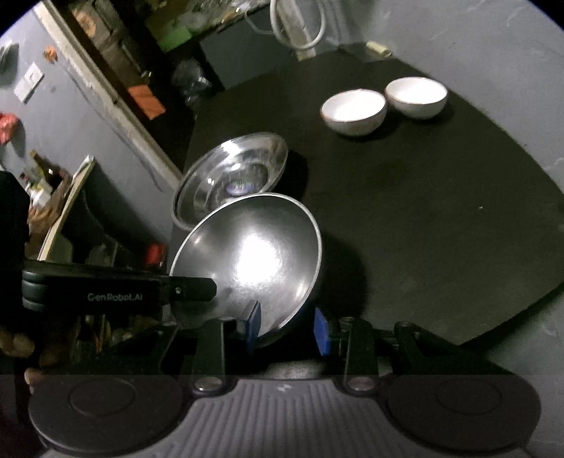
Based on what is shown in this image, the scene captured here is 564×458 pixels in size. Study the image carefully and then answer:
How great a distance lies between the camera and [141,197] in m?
1.056

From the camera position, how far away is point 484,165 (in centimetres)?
20.7

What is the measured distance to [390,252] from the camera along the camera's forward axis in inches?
7.95

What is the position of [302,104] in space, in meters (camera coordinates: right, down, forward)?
(0.029, -0.234, 0.392)

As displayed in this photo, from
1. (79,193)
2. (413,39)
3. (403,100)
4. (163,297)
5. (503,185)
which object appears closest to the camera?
(163,297)

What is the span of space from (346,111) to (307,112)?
9.1 centimetres

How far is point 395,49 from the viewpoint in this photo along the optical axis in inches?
15.28

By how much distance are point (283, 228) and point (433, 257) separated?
0.122 m

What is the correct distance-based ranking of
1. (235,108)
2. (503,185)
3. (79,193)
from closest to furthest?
(503,185) < (235,108) < (79,193)

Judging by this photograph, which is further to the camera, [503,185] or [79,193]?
[79,193]

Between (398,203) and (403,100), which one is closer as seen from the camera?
(398,203)

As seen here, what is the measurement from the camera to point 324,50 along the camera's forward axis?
696mm

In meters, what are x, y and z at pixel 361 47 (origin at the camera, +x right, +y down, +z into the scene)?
(0.182, -0.474, 0.472)

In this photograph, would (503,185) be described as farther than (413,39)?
No

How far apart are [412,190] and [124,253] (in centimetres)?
129.7

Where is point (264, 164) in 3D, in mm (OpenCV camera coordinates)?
(-24, -94, 295)

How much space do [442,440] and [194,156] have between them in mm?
479

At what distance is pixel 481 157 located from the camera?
21.3 cm

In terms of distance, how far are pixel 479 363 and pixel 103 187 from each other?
128.7cm

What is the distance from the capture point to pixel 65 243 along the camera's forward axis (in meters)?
0.747

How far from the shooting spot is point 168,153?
1.029 metres

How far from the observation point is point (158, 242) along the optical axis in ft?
4.244

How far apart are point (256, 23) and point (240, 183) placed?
1.063 meters
